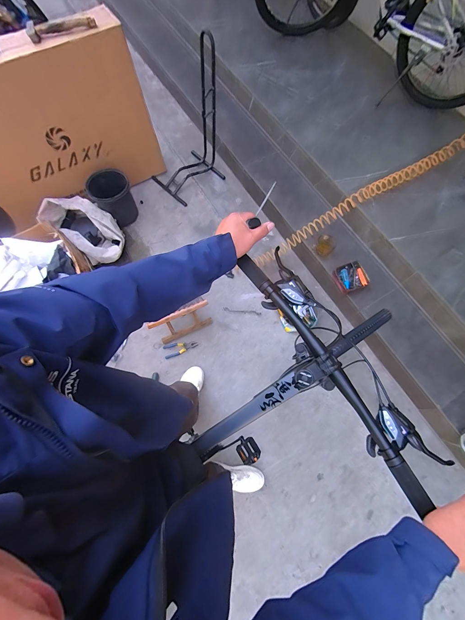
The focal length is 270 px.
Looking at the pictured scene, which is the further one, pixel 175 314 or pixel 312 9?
pixel 312 9

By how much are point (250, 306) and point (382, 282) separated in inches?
28.97

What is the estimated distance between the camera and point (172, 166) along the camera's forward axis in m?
1.993

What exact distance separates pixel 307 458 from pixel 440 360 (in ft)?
2.693

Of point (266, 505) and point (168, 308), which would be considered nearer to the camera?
point (168, 308)

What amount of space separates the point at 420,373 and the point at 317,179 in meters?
1.217

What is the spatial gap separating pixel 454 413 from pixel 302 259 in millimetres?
1078

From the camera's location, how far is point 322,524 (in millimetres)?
1182

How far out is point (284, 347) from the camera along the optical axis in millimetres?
1486

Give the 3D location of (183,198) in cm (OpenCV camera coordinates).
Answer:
(-32.5, -74.3, 187.1)

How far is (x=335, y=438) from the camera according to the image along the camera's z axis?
51.97 inches

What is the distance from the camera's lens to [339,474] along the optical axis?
4.148ft

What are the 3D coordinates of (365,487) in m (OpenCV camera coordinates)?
(0.636, 0.850, 1.231)

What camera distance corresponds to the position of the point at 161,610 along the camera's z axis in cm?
20.3

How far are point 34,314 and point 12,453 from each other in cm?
14.7

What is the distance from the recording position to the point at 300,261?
5.197ft

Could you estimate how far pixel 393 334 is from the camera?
1374 mm

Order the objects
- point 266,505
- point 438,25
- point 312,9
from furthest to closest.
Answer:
point 312,9 → point 438,25 → point 266,505

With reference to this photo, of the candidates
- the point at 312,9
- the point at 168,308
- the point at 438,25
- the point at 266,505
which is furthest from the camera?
the point at 312,9

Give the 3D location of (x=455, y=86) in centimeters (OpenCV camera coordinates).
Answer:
(125.2, -124.7, 152.7)

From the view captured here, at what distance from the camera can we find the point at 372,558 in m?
0.366

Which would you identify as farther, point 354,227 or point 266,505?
point 354,227

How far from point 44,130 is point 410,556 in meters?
2.081
